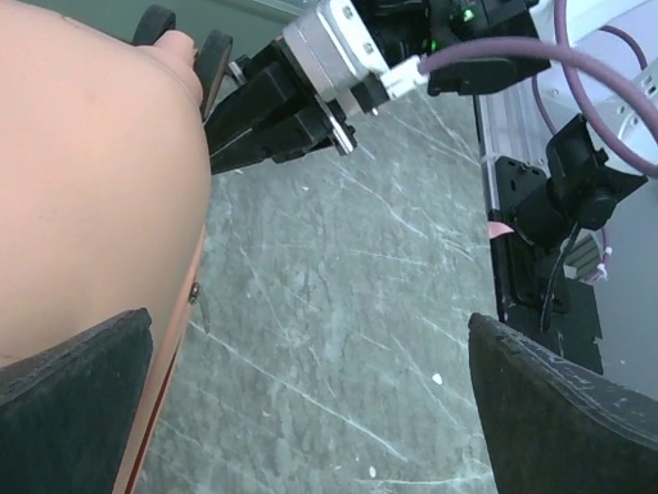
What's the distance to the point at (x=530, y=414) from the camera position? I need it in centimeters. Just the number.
10.3
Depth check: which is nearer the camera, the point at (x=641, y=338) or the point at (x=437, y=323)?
point at (x=437, y=323)
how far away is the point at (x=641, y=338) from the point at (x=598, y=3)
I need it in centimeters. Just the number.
40.3
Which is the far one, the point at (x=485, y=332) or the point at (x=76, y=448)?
point at (x=485, y=332)
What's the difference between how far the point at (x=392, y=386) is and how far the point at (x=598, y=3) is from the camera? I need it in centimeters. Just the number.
11.7
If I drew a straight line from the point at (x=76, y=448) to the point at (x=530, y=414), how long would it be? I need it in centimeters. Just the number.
8.7
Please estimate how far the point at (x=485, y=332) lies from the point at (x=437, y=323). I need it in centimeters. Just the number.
39.8
